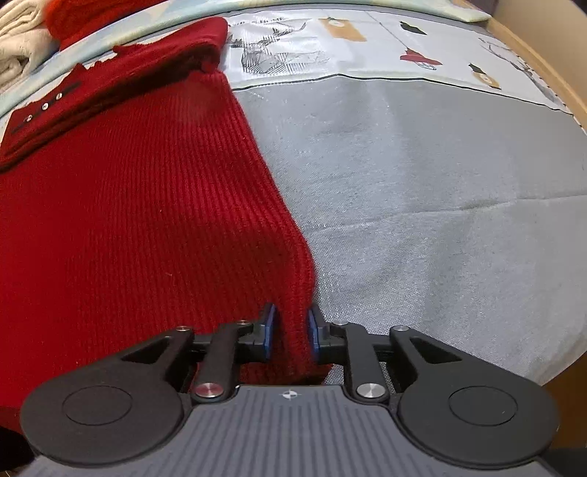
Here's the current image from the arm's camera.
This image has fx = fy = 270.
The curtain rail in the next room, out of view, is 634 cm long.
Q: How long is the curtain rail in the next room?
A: 634 cm
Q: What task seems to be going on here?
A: Folding or spreading out cloth
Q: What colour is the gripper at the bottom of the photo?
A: Black
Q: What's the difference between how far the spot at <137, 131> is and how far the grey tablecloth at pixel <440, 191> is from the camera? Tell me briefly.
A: Estimated 0.033 m.
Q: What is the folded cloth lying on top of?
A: A larger grey cloth with a patterned border
